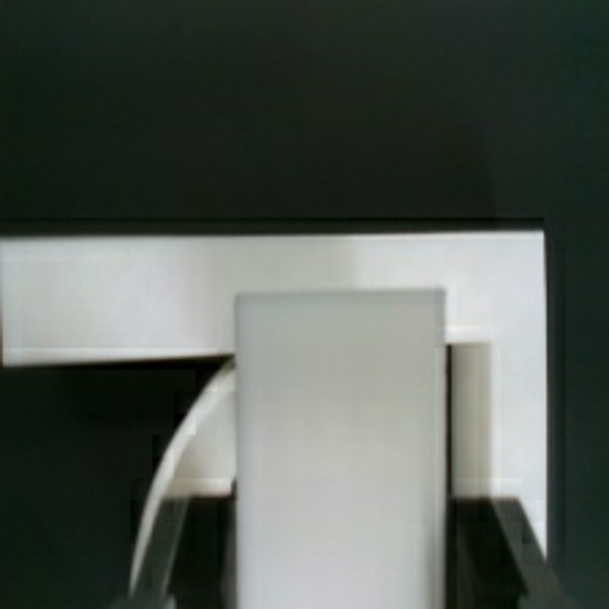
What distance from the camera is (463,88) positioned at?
0.561 feet

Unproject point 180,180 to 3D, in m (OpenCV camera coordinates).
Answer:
(-0.047, -0.025, 0.159)

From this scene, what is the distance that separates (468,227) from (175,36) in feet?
0.394

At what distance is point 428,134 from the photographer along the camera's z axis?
17.0 cm

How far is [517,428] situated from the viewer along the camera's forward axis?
0.144 metres

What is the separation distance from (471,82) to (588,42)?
0.169ft

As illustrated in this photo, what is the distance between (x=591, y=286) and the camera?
0.179m

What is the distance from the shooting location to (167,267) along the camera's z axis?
13.0cm

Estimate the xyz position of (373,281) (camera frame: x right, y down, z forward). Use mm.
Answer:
(21, -3, 138)

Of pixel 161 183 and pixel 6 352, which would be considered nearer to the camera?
pixel 6 352

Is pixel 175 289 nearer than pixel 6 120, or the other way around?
pixel 175 289

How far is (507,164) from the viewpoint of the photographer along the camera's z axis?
0.174m

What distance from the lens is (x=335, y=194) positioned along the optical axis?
0.166 metres

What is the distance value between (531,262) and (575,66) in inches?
2.60

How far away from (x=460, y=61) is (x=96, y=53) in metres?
0.137

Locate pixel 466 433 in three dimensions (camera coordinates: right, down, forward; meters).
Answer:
(0.059, 0.028, 0.161)

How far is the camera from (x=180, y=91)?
0.520 ft

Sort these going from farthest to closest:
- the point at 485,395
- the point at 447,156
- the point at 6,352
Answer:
the point at 447,156 → the point at 485,395 → the point at 6,352

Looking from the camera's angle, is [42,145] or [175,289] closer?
[175,289]

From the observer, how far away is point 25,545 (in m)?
0.156

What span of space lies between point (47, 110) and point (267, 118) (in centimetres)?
7.8

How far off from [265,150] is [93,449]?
89 mm

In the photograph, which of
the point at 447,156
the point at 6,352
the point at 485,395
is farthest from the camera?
the point at 447,156
